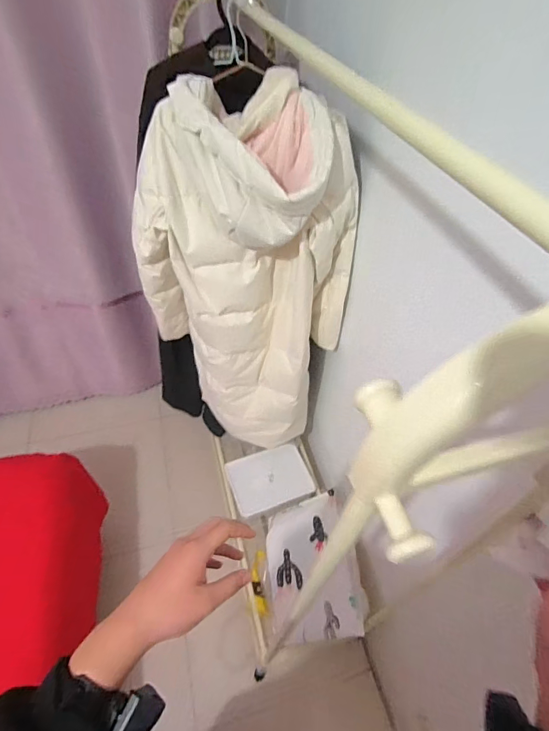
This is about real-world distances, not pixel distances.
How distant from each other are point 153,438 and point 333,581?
3.364 feet

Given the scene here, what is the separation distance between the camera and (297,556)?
1.313 metres

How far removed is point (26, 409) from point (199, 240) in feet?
4.980

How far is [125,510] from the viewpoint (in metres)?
1.712

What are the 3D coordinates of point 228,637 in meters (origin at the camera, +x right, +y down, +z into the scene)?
(-0.166, 0.986, 1.422)

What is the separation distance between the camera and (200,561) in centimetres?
43.4

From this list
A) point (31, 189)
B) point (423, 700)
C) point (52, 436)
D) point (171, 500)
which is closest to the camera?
point (423, 700)

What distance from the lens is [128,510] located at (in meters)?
1.710

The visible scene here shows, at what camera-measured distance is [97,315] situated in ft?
5.618

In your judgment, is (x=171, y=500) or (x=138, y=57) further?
(x=171, y=500)

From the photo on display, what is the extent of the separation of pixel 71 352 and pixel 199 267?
1.156 meters

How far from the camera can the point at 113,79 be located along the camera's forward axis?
113.3 centimetres

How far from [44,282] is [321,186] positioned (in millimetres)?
1253

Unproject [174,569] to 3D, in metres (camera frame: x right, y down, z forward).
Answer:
(-0.108, 0.221, 0.424)

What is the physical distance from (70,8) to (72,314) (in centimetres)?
102.2

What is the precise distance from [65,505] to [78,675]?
1.026 metres

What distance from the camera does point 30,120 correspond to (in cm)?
120.2

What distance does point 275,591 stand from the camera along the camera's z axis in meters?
1.268

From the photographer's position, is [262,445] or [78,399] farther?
[78,399]

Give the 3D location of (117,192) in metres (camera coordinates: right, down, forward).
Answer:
(-0.544, -0.600, 1.364)

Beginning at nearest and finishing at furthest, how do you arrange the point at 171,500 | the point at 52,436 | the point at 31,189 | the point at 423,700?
the point at 423,700, the point at 31,189, the point at 171,500, the point at 52,436

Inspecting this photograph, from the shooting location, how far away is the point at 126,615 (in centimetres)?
39.4
